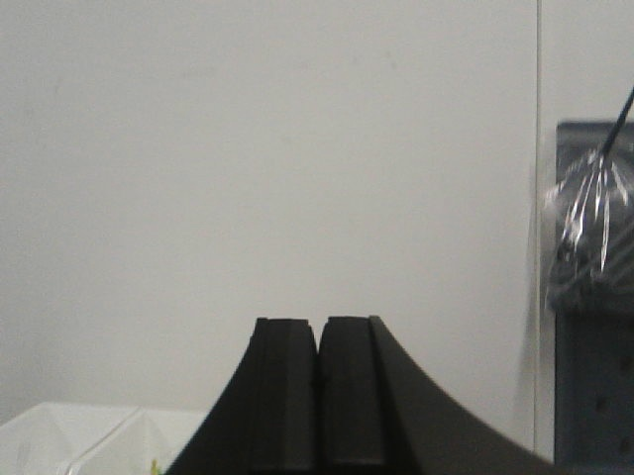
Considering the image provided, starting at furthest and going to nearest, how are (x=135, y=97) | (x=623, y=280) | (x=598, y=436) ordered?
(x=135, y=97)
(x=598, y=436)
(x=623, y=280)

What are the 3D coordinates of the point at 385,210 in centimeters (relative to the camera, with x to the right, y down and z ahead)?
(11.3, -2.2, 78.8)

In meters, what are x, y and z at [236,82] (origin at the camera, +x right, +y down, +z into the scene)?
(-0.132, -0.236, 0.815)

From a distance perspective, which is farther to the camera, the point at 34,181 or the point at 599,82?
the point at 34,181

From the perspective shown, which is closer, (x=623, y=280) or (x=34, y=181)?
(x=623, y=280)

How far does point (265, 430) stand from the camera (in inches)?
2.93

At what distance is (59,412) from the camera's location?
762 mm

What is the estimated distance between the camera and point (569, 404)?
0.727m

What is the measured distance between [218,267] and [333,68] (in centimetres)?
37.9

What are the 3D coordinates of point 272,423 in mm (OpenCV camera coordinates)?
(-7, 31, 76)

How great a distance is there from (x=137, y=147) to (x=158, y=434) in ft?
1.504

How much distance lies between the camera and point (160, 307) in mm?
816

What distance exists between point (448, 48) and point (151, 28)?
494 mm

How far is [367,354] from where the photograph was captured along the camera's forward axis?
9.6cm

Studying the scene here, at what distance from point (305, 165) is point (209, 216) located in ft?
0.593

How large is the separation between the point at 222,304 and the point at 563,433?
55.4 cm

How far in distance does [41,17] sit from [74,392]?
64.4 centimetres

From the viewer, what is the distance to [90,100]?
83.7cm

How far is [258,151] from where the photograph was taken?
809 mm

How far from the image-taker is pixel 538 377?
2.462 ft

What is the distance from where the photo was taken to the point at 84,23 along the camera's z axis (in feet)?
2.759

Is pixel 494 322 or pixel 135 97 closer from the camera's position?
pixel 494 322

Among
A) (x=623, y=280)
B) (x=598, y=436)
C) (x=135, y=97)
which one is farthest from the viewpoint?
(x=135, y=97)
